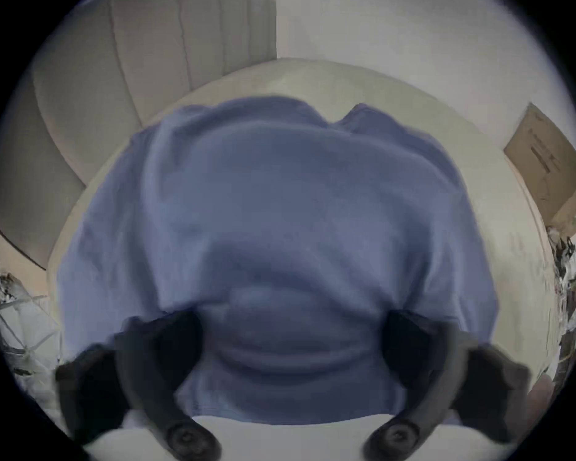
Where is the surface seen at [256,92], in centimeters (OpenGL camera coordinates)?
(-5.2, 22.7, -22.8)

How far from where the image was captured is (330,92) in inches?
9.11

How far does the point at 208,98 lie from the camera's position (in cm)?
23.4

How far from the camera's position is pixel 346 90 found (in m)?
0.247

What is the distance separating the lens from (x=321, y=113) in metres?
0.185

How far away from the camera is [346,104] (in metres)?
0.205

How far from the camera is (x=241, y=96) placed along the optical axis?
8.73 inches

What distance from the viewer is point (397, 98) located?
0.891 feet

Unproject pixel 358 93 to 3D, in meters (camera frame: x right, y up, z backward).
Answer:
(0.130, 0.255, -0.243)

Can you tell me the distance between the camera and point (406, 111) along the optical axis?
0.226 m

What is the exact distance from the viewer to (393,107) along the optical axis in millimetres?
225

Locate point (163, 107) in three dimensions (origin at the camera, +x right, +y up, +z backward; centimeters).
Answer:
(-26.1, 25.9, -24.5)
